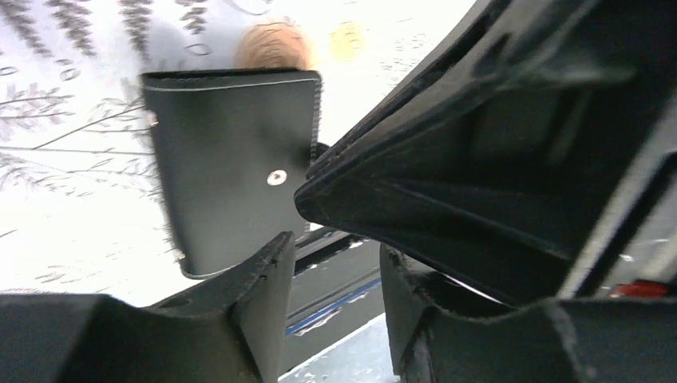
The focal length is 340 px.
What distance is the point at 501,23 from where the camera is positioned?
2.44 inches

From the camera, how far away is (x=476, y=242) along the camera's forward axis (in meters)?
0.09

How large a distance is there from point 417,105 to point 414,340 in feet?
0.17

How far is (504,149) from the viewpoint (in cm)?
7.2

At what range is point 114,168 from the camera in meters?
0.15

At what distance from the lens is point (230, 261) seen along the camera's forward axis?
0.19 meters

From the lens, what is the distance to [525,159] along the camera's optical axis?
0.07m

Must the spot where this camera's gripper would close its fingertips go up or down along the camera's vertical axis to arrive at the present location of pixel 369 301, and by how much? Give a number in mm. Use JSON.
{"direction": "down", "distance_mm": 82}

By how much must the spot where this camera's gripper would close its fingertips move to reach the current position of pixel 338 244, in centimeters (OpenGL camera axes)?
(0.1, -1.9, -11.4)

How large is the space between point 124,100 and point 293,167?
7.9cm

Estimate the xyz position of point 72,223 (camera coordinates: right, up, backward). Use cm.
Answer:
(-11.9, -1.3, -15.1)

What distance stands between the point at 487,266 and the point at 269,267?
0.06 metres

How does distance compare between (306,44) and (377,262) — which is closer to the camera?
(306,44)

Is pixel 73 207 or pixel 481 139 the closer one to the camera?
pixel 481 139

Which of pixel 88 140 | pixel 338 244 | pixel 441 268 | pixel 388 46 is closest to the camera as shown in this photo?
pixel 441 268

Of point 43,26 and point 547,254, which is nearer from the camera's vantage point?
point 547,254

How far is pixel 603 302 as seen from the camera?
0.111 feet

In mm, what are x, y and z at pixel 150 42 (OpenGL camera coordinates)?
(-73, 59, -131)

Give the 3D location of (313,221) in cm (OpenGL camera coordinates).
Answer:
(-0.9, -0.9, -11.6)

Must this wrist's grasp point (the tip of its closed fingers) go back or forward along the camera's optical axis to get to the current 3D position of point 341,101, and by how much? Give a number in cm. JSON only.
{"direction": "forward", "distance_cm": 4.4}

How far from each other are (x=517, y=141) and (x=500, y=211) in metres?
0.02

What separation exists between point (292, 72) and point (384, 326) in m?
0.31

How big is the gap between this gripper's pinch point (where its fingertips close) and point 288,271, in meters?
0.03

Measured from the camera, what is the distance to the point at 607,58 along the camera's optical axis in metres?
0.05

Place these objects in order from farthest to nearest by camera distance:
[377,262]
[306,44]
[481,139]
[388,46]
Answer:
1. [377,262]
2. [388,46]
3. [306,44]
4. [481,139]

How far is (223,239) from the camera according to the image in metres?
0.18

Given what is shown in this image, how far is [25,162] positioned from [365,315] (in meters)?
0.28
